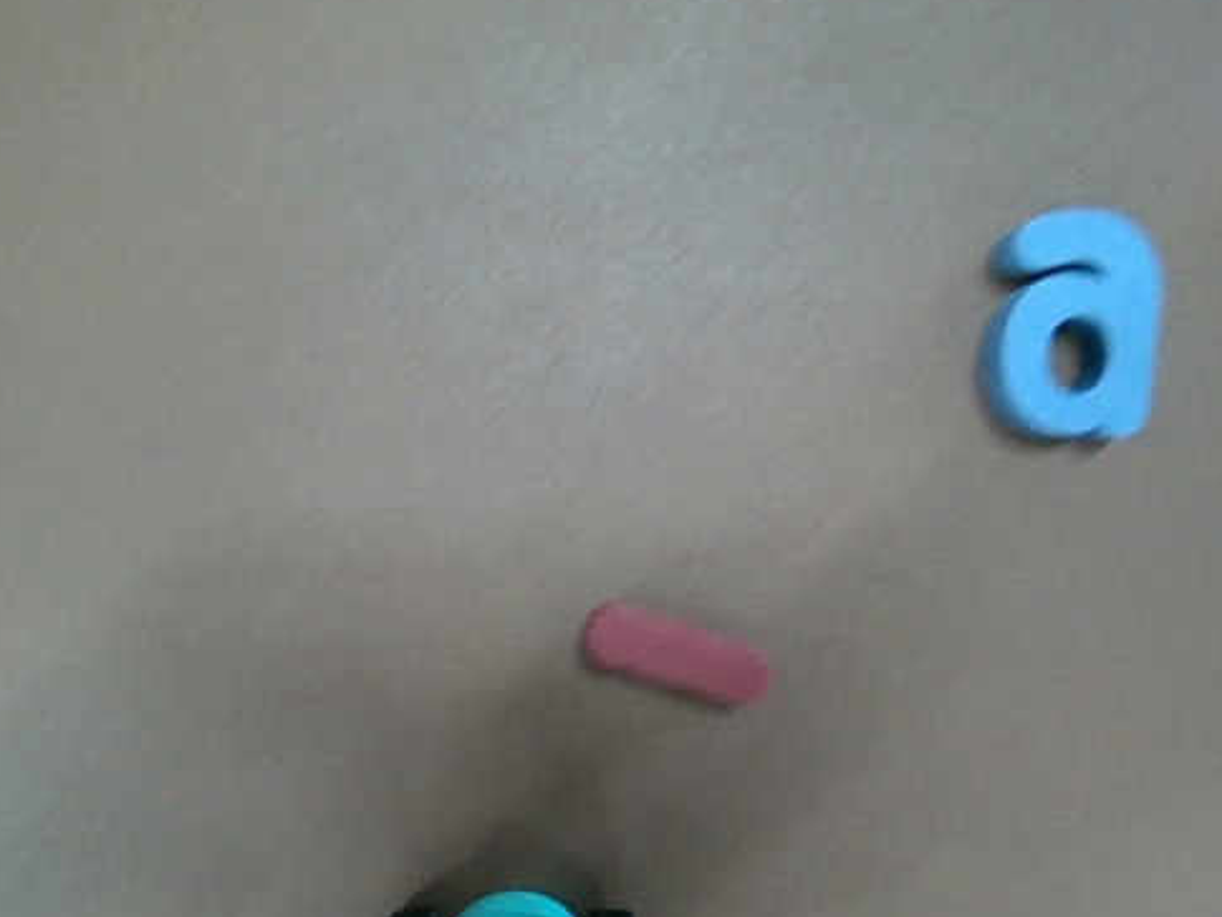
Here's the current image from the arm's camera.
1. Set the gripper width for the short pink foam bar seen at column 675, row 655: how wide is it? Roughly is fine.
Close to 11 mm.
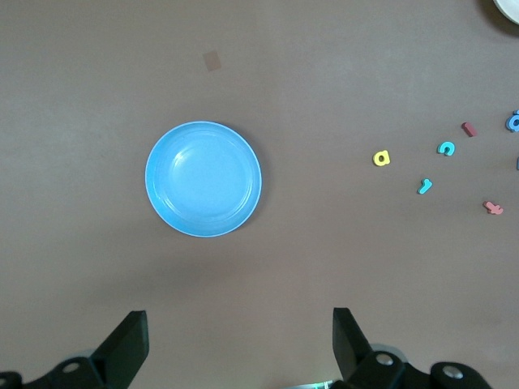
2. Set the gripper width for the blue plate seen at column 203, row 178: how wide is it? Roughly is fine.
Close to 198 mm.
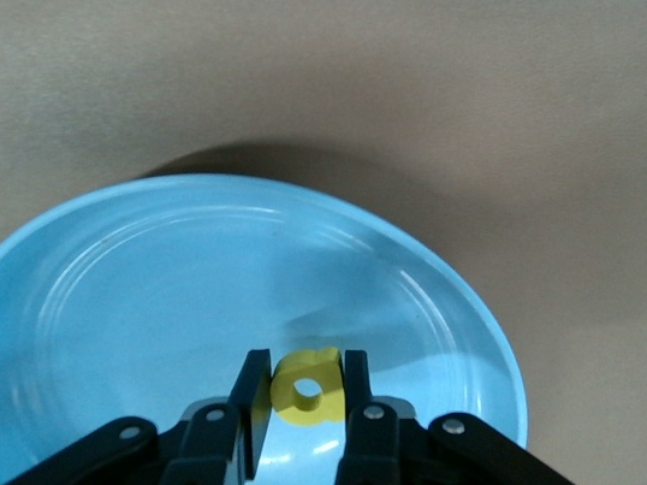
3. Set the gripper width for the yellow round-bowled letter seen at column 289, row 403: how wide is it? Roughly is fine.
Close to 23 mm.
